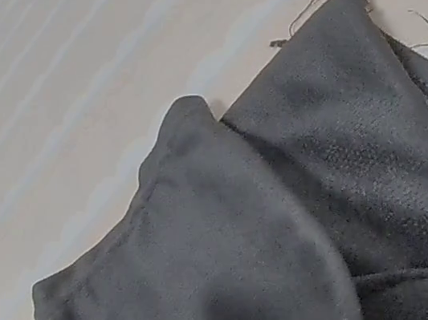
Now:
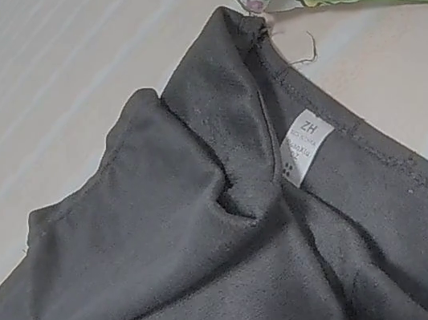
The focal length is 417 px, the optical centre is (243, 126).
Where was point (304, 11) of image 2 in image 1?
out of view
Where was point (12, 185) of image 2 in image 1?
out of view
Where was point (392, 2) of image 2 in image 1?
out of view
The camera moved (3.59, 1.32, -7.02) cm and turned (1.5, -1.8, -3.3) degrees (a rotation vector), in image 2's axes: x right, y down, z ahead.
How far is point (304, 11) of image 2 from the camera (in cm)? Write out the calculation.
Same point in image 1: out of view, so can't triangulate
Depth ≈ 21.7 cm
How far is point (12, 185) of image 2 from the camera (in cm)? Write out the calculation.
Same point in image 1: out of view, so can't triangulate
Depth ≈ 35.5 cm
